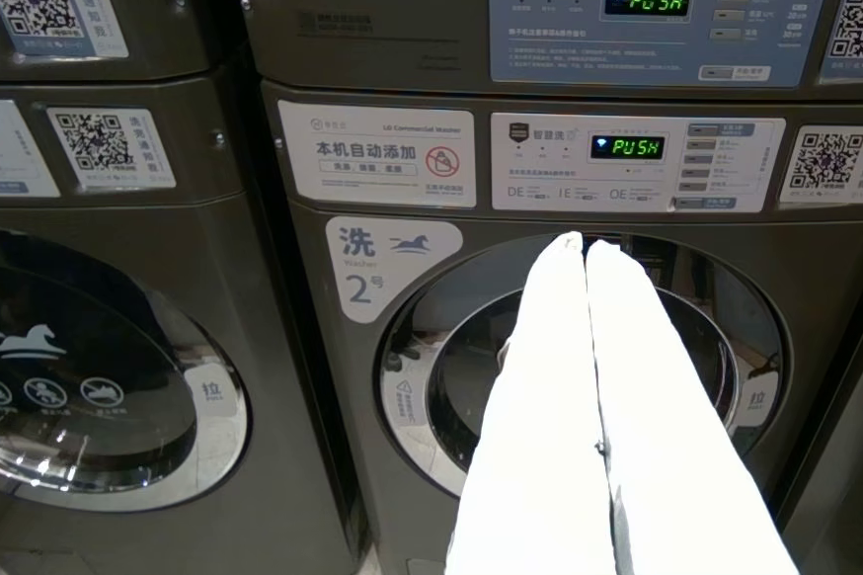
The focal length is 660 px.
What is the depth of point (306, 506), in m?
1.063
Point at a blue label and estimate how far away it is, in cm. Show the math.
Position in the image: (600, 19)
Edges: (489, 18), (814, 25)
Size in the image = √((814 − 489)² + (25 − 18)²) = 325 px
Real size ≈ 27.7 cm
Distance from the camera = focal length × real size ÷ size in the image = 660 × 27.7 ÷ 325 = 56.3 cm
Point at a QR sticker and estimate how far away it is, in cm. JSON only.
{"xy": [110, 137], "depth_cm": 63.7}
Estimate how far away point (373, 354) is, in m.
0.818
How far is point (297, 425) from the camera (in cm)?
95.1
